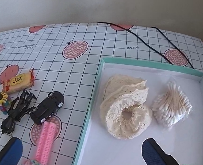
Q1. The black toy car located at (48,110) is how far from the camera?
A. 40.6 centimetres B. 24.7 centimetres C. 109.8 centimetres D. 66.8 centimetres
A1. B. 24.7 centimetres

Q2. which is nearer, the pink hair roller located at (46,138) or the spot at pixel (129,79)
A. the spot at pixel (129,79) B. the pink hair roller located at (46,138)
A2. B. the pink hair roller located at (46,138)

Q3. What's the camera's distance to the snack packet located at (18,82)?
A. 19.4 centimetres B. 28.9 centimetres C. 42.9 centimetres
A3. B. 28.9 centimetres

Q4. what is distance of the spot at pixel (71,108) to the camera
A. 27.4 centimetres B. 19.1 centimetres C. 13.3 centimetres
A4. A. 27.4 centimetres

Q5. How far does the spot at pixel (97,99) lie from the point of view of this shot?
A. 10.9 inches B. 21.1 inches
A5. A. 10.9 inches

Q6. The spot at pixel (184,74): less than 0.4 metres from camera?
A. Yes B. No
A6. A. Yes

